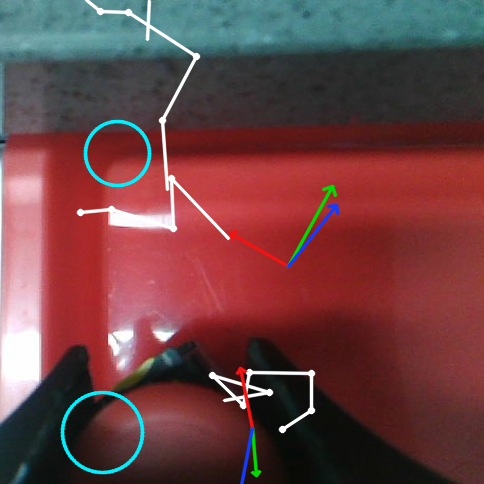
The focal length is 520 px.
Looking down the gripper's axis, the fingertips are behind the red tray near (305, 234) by 57 millimeters.
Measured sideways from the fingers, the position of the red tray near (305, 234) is 43 millimeters right.
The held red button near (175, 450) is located 33 millimeters from the end effector's fingertips.
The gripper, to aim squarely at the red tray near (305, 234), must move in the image up.
